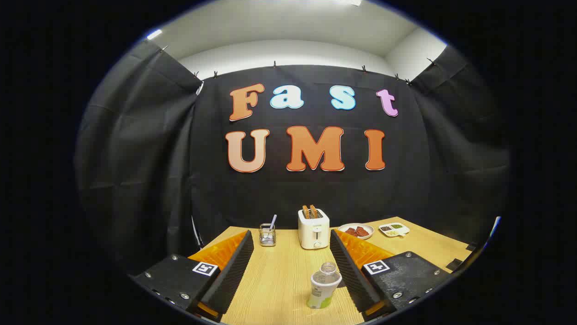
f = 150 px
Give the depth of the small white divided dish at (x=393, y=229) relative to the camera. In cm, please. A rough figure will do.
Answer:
The depth is 58 cm.
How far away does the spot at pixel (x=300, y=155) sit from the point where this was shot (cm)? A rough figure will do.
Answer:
The spot at pixel (x=300, y=155) sits about 86 cm away.
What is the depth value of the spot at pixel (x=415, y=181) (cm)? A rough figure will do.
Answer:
Somewhere near 84 cm.
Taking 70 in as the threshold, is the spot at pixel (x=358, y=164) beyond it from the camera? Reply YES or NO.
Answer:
NO.
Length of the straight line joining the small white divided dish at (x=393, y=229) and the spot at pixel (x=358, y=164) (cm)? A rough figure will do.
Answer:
Estimated: 49 cm.
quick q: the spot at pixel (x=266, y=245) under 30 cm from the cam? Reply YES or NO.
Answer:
NO.
